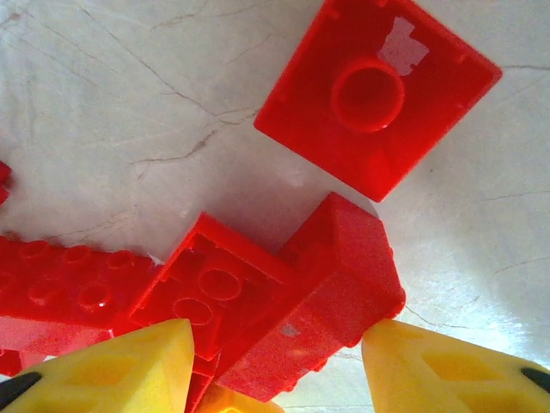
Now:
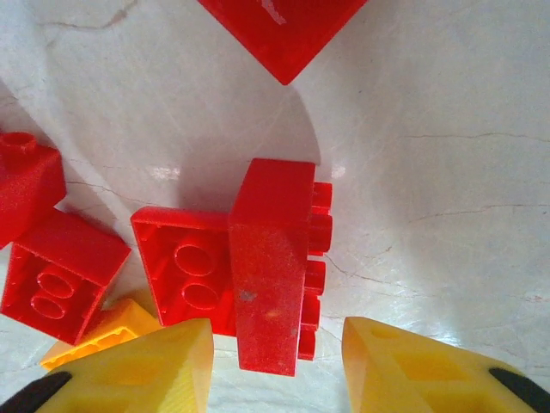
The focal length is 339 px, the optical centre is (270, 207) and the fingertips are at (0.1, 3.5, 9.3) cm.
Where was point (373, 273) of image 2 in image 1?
[463, 321]
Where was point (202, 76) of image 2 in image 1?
[278, 180]
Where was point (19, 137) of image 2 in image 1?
[121, 256]
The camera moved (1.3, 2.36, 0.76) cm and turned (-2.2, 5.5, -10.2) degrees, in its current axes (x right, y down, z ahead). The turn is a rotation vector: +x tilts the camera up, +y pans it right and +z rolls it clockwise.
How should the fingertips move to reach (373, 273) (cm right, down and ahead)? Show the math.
In image 1: (463, 321)
Lens distortion: small
With the camera's turn undone = (463, 321) rotated by (2.2, -5.5, 10.2) degrees = (400, 330)
Parallax in y = 330 - 273 = 57 px
Pixels from centre = 330 - 207 = 123 px
Depth = (focal length * move down - pixels from centre * move ahead) / parallax = (339 * 2.36 - 123 * 0.76) / 57 = (800.04 - 93.48) / 57 = 706.56 / 57 = 12.4 cm
Right of the camera = (x - centre x) * depth / focal length = (373 - 270) * 12.4 / 339 = 3.8 cm
Down from the camera = (y - centre y) * depth / focal length = (273 - 207) * 12.4 / 339 = 2.4 cm
Offset = (right, down, depth) - fingertips = (3.8, 2.4, 12.4) - (0.1, 3.5, 9.3) = (3.7, -1.1, 3.1) cm
Between the fingers? no
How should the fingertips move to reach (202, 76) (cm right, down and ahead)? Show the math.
In image 1: (278, 180)
Lens distortion: small
With the camera's turn undone = (278, 180) rotated by (2.2, -5.5, 10.2) degrees = (251, 166)
Parallax in y = 166 - 76 = 90 px
Pixels from centre = 166 - 207 = -41 px
Depth = (focal length * move down - pixels from centre * move ahead) / parallax = (339 * 2.36 - (-41) * 0.76) / 90 = (800.04 - (-31.16)) / 90 = 831.2 / 90 = 9.2 cm
Right of the camera = (x - centre x) * depth / focal length = (202 - 270) * 9.2 / 339 = -1.8 cm
Down from the camera = (y - centre y) * depth / focal length = (76 - 207) * 9.2 / 339 = -3.6 cm
Offset = (right, down, depth) - fingertips = (-1.8, -3.6, 9.2) - (0.1, 3.5, 9.3) = (-1.9, -7.1, -0.1) cm
Between the fingers? no
